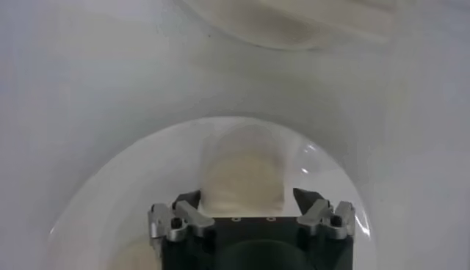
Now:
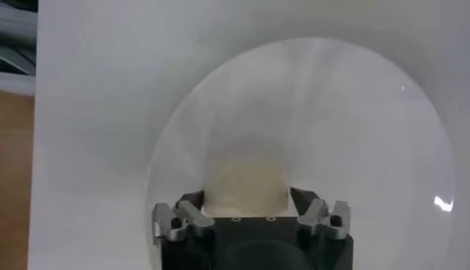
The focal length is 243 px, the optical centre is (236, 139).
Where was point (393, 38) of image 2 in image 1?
[311, 107]
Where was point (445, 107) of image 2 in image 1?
[365, 170]
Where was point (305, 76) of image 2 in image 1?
[219, 151]
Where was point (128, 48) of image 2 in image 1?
[27, 125]
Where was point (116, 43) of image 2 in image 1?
[12, 121]
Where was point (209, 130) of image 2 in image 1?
[116, 211]
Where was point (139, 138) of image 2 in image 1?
[38, 221]
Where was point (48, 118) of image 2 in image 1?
out of view
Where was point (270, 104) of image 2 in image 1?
[184, 180]
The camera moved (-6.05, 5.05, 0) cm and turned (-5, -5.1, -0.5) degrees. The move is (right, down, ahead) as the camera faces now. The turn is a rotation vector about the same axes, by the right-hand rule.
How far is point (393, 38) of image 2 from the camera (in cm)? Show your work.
In image 1: (311, 107)
Lens distortion: small
Without the rotation = (311, 107) rotated by (5, 5.1, 0.5) degrees = (337, 84)
Parallax in x = 337 - 393 = -56 px
Pixels from centre = 337 - 236 = 101 px
Depth = (focal length × move right - pixels from centre × move ahead) / parallax = (243 × (-6.05) - 101 × 0) / (-56) = (-1470.15 - 0) / (-56) = -1470.15 / (-56) = 26.3 cm
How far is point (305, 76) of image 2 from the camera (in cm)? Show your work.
In image 1: (219, 151)
Lens distortion: small
Without the rotation = (219, 151) rotated by (5, 5.1, 0.5) degrees = (241, 130)
Parallax in x = 241 - 305 = -64 px
Pixels from centre = 241 - 236 = 5 px
Depth = (focal length × move right - pixels from centre × move ahead) / parallax = (243 × (-6.05) - 5 × 0) / (-64) = (-1470.15 - 0) / (-64) = -1470.15 / (-64) = 23.0 cm
